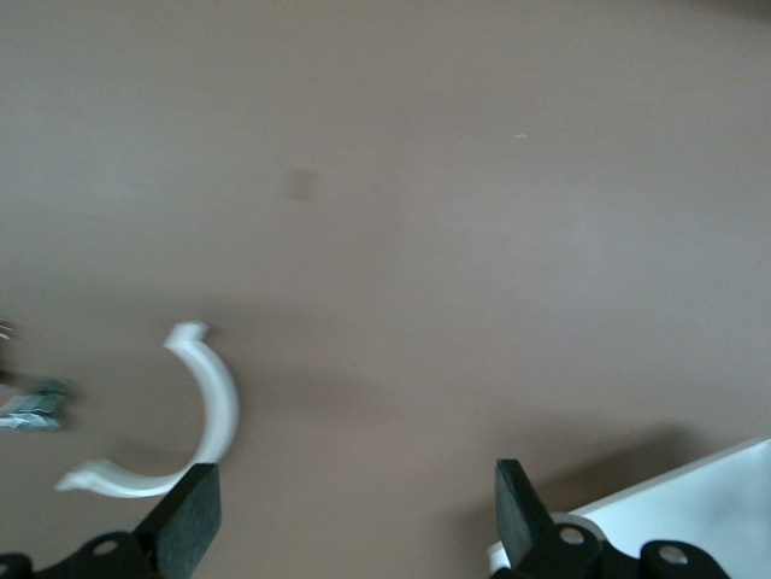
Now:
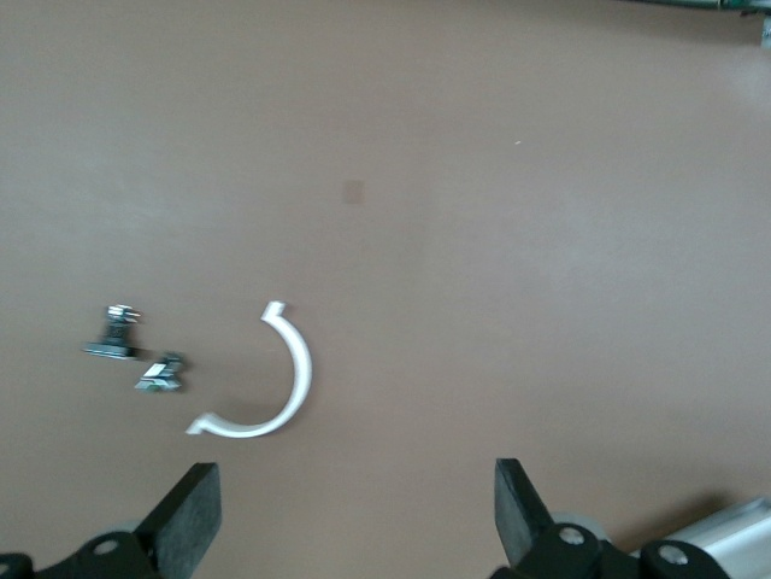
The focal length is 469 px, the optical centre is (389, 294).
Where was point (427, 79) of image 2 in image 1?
[409, 42]
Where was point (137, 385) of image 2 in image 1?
[4, 422]
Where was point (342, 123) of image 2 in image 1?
[293, 93]
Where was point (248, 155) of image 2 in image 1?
[166, 125]
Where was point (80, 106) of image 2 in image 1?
out of view
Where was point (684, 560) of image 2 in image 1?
on the gripper
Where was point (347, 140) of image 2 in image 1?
[298, 116]
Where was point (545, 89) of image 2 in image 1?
[562, 70]
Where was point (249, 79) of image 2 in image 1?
[173, 22]
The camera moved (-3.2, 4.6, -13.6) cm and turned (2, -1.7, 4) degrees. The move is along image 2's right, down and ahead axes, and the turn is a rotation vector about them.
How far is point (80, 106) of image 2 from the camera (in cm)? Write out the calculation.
In image 1: out of view, so can't triangulate
Depth by eye ≈ 59.1 cm
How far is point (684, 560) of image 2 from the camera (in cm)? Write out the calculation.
In image 1: it moves with the camera, so can't triangulate
Depth by eye ≈ 9.2 cm
